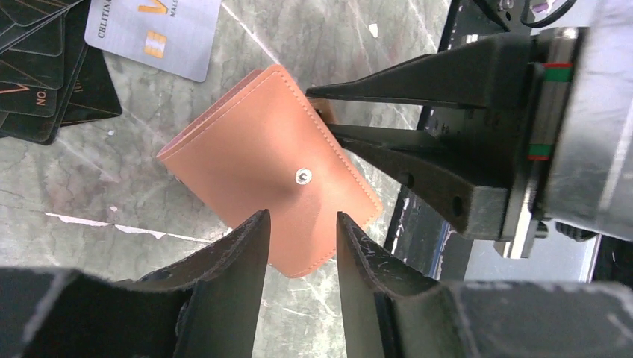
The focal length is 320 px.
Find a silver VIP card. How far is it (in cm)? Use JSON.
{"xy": [154, 31], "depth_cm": 15.5}
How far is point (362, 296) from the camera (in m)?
0.07
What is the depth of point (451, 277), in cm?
31.9
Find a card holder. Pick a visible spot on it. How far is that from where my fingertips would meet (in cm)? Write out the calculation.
Where the fingertips would meet: at (302, 218), depth ≈ 14.9 cm
Card holder: at (257, 158), depth ≈ 16.0 cm
Forward = object depth - fingertip depth = 16.0 - 14.9 = 1.1 cm
Right of the fingertips ≈ -2.3 cm
Down from the fingertips ≈ -2.9 cm
Total distance = sqrt(forward^2 + right^2 + down^2) = sqrt(1.1^2 + (-2.3)^2 + (-2.9)^2) = 3.9 cm
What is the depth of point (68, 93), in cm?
13.9
